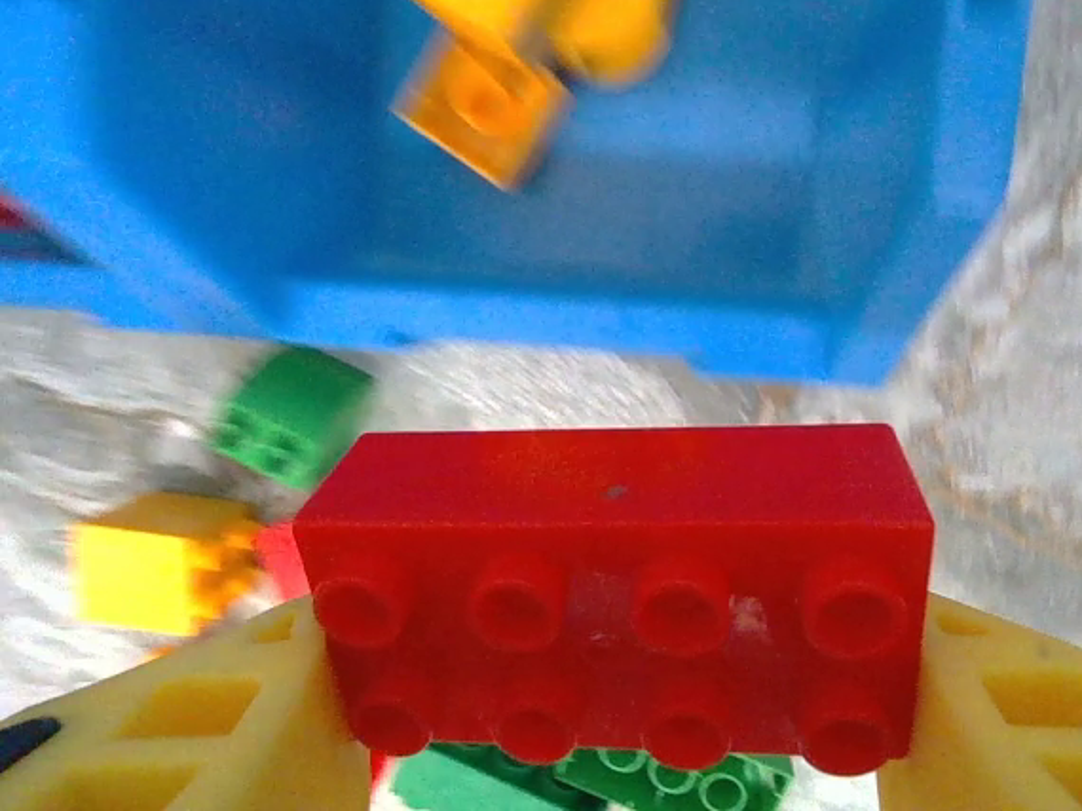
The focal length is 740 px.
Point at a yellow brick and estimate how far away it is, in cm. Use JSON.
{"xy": [162, 563], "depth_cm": 21.9}
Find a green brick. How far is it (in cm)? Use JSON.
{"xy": [293, 416], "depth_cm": 21.4}
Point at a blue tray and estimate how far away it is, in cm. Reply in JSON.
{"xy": [756, 213], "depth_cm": 21.0}
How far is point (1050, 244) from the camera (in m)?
0.203
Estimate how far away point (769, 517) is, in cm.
6.8
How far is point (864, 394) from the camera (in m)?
0.216
